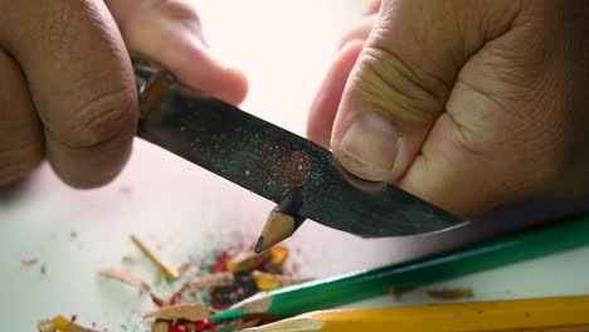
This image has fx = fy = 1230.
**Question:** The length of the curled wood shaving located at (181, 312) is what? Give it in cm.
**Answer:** 1.9 centimeters

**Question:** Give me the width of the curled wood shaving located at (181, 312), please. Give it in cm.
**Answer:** 0.4 centimeters

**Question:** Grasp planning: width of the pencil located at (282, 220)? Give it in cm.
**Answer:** 0.8 centimeters

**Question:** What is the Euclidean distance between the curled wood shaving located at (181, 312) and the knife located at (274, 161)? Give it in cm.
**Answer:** 5.2 centimeters

